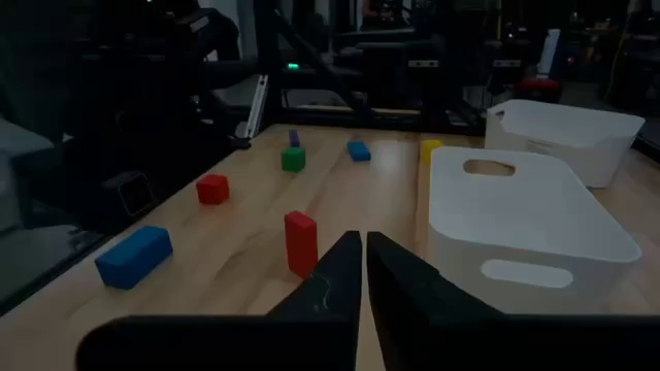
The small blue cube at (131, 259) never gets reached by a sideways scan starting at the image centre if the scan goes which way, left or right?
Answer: right
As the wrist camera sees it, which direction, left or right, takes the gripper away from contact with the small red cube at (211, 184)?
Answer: right
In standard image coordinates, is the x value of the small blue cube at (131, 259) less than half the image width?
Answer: yes
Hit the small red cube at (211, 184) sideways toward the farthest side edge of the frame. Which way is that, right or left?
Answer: right
